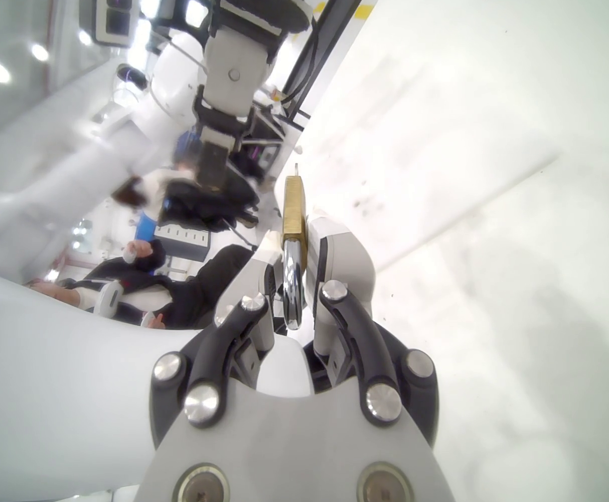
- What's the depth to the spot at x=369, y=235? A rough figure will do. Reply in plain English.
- About 330 millimeters.
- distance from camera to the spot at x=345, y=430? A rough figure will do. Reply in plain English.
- 56 millimeters from the camera.
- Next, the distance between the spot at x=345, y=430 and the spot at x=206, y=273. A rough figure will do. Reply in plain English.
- Close to 1246 millimeters.
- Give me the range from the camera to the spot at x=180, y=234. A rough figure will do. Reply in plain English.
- 3320 millimeters.
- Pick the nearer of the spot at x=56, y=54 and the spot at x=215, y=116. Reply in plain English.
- It looks like the spot at x=215, y=116 is nearer.
